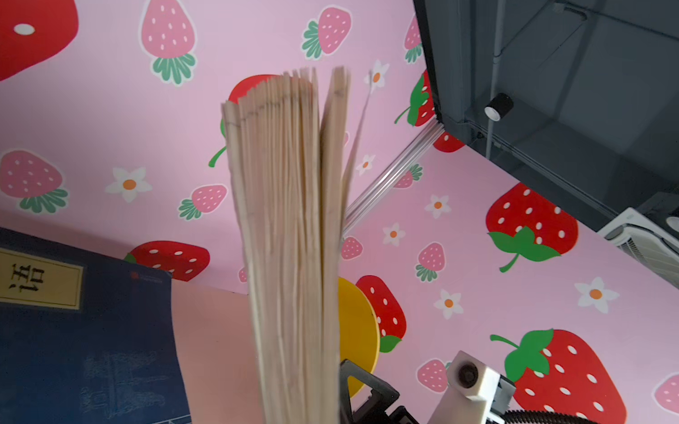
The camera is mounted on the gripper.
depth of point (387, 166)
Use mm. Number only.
879

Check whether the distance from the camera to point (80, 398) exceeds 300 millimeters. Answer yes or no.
no

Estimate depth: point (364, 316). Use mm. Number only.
489

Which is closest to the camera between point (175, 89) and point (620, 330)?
point (175, 89)

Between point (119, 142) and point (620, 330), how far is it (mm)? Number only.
909

